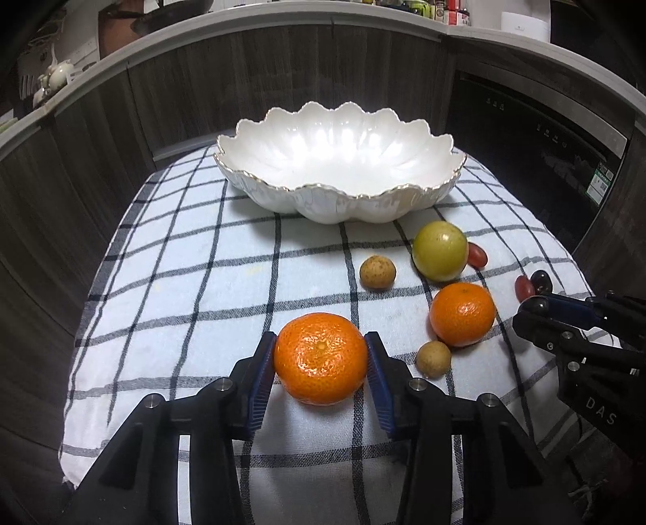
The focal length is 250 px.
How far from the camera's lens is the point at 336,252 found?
0.706 ft

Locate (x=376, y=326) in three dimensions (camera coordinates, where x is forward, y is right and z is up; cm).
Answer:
(16.6, 3.9, -3.6)

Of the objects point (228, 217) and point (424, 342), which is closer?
point (424, 342)

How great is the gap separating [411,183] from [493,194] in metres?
0.133

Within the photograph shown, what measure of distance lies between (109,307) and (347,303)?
0.731 feet

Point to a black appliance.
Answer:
[525,141]

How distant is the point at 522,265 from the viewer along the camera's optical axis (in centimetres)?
19.5

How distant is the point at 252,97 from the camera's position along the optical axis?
1.815ft

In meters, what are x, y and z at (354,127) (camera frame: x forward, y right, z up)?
(0.339, 0.054, 0.231)

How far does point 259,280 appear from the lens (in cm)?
19.5

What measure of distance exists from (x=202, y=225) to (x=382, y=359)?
0.231m

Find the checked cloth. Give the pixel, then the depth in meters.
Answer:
[182,283], 0.193 meters

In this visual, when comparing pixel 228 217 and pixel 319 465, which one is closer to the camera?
pixel 319 465

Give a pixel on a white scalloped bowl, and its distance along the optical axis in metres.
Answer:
(339, 162), 0.324 metres

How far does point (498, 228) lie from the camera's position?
9.07 inches

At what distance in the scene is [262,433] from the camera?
12.0 cm

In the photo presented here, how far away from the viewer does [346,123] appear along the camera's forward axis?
0.339 meters

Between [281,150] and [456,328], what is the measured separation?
31.5 cm

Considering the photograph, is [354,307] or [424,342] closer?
[424,342]

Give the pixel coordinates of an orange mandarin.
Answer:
[321, 360]

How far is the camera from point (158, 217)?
0.256 m
